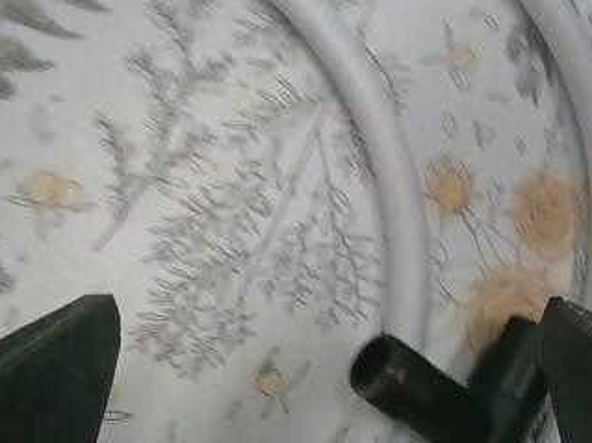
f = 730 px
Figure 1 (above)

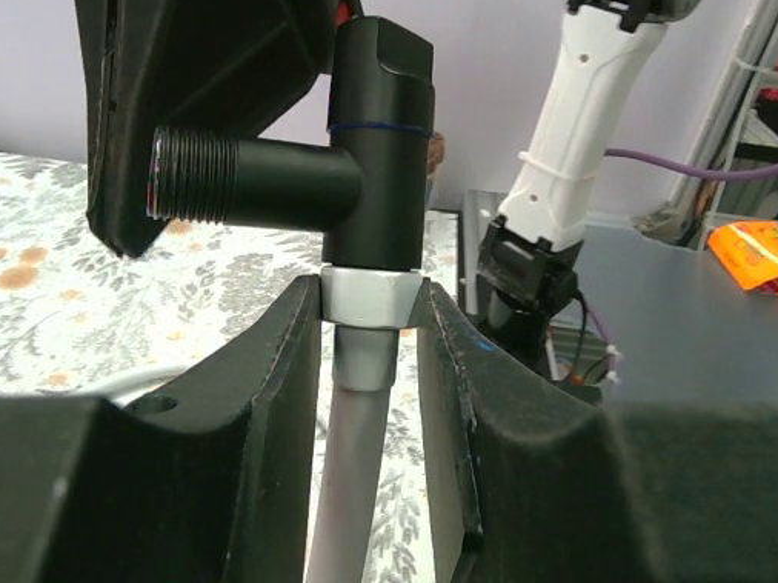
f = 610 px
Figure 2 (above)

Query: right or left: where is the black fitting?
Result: left
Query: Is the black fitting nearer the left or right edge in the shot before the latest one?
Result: right
